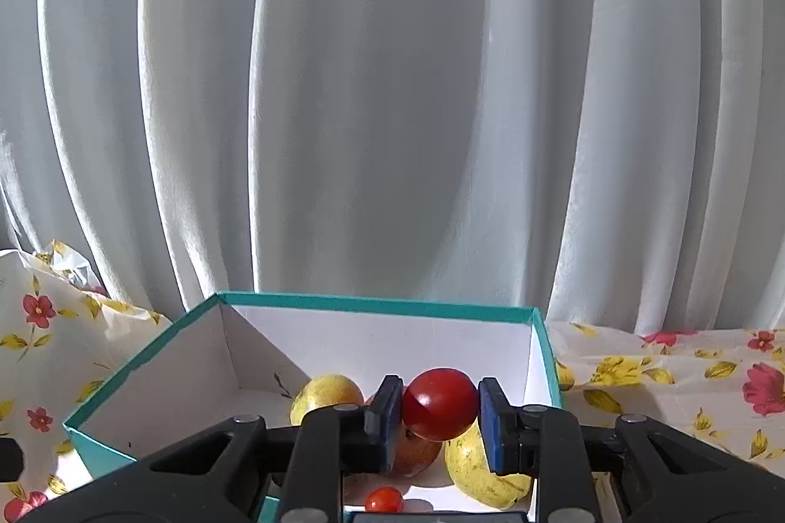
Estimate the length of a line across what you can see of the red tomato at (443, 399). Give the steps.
Physical size ≈ 2.3 cm
Edge pixels: (412, 431), (467, 377)
Apparent size = sqrt((467 - 412)^2 + (431 - 377)^2) = 77 px
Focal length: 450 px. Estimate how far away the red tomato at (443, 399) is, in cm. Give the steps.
Depth = focal length * physical size / apparent size = 450 * 2.3 / 77 = 13.4 cm
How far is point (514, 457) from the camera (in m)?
0.094
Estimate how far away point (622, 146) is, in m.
0.432
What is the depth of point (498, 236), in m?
0.494
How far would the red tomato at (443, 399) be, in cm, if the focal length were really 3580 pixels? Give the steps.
Depth = focal length * physical size / apparent size = 3580 * 2.3 / 77 = 106.9 cm
